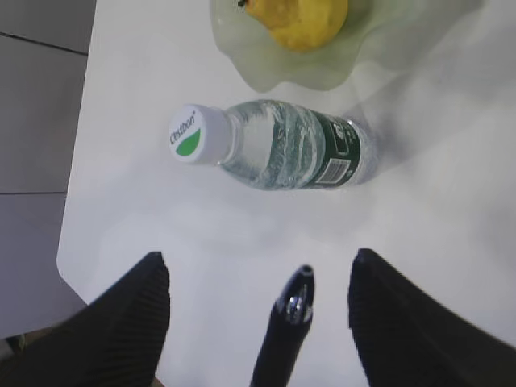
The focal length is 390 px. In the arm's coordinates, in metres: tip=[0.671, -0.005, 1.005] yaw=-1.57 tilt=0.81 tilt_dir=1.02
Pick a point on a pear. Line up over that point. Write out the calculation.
Pear: at (300, 19)
Spot straight below the gripper: (453, 203)
Offset right in the picture ~ -0.099 m
Offset up in the picture ~ 0.142 m
Picture right, in the arm's axes = (cos(yaw), sin(yaw)) = (cos(-1.57), sin(-1.57)) = (0.001, -1.000)
Picture up, in the arm's axes = (-sin(yaw), cos(yaw)) = (1.000, 0.001)
Move = offset right * picture right + offset up * picture up = -0.099 * (0.001, -1.000) + 0.142 * (1.000, 0.001) = (0.142, 0.099) m
Goal = tip + move = (0.671, -0.005) + (0.142, 0.099) = (0.813, 0.094) m
Length of the move = sqrt(0.142**2 + 0.099**2) = 0.173 m
Already lined up (within 0.02 m)? 0.173 >= 0.02, so no
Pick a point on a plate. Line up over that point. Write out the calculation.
Plate: at (266, 68)
Spot straight below the gripper: (453, 203)
Offset right in the picture ~ -0.140 m
Offset up in the picture ~ 0.113 m
Picture right, in the arm's axes = (cos(yaw), sin(yaw)) = (cos(-1.57), sin(-1.57)) = (0.001, -1.000)
Picture up, in the arm's axes = (-sin(yaw), cos(yaw)) = (1.000, 0.001)
Move = offset right * picture right + offset up * picture up = -0.140 * (0.001, -1.000) + 0.113 * (1.000, 0.001) = (0.113, 0.140) m
Goal = tip + move = (0.671, -0.005) + (0.113, 0.140) = (0.784, 0.135) m
Length of the move = sqrt(0.113**2 + 0.140**2) = 0.180 m
Already lined up (within 0.02 m)? 0.180 >= 0.02, so no
